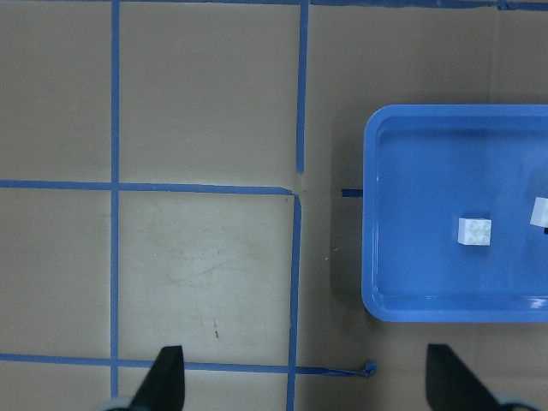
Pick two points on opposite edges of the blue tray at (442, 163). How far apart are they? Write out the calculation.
Physical span: about 26.2 cm
Opposite edges: (455, 105), (455, 321)
Span in the image = 321 - 105 = 216 px
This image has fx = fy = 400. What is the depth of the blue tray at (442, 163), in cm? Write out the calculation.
Depth = focal length * physical span / span in the image = 400 * 26.2 / 216 = 48.5 cm
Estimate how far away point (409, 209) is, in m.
0.51
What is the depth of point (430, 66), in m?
0.50
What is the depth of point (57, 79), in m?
0.51
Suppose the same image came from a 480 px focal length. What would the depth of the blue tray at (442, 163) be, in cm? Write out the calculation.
Depth = focal length * physical span / span in the image = 480 * 26.2 / 216 = 58.2 cm
